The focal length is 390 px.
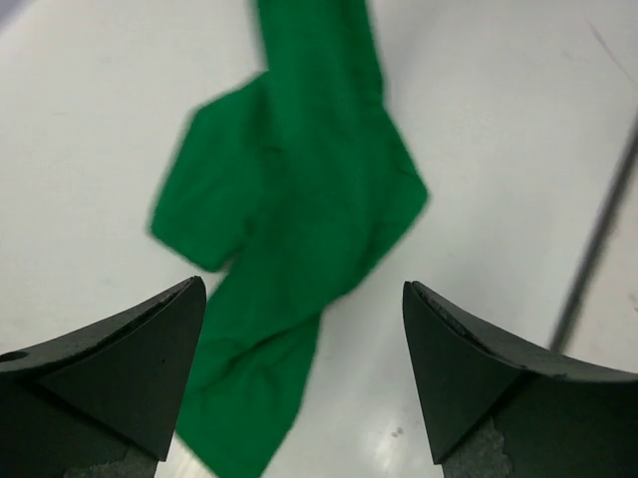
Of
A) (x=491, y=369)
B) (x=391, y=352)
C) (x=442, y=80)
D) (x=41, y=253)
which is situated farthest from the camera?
(x=442, y=80)

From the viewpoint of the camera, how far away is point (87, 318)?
367mm

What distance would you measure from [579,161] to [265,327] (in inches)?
14.05

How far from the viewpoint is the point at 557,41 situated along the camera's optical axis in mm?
443

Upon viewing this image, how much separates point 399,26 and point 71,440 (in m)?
0.50

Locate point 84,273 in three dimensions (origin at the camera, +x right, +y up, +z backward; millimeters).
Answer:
(-229, -31, -380)

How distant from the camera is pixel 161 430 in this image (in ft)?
0.35

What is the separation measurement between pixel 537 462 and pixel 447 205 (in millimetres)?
347

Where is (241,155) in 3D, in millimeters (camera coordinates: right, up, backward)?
(-75, 85, -389)

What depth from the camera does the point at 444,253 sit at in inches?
14.69

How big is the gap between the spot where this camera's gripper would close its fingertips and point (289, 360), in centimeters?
21.8

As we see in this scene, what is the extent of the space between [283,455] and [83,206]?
0.31 metres

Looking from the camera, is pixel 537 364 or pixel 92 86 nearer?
pixel 537 364

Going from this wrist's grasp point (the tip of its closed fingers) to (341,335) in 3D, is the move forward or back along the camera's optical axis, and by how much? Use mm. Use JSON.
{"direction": "forward", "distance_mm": 205}

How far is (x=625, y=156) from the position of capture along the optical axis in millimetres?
397

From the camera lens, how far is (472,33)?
1.478 ft

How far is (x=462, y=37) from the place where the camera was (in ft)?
1.47

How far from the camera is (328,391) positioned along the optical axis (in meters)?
0.34

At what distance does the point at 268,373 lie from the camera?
1.129 feet

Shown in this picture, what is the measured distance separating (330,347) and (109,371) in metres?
0.28

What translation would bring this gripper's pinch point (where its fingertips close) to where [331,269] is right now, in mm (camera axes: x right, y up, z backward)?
(19, -8, -208)

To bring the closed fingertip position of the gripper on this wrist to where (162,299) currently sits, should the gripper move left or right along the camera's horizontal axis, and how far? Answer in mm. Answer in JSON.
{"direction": "left", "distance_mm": 41}

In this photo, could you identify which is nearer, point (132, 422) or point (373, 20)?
point (132, 422)

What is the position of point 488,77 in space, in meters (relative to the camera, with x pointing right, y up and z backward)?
(0.191, 0.183, -0.431)

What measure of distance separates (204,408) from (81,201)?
248 millimetres

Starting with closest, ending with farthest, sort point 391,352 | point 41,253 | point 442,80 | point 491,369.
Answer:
point 491,369, point 391,352, point 41,253, point 442,80

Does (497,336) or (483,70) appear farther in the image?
(483,70)
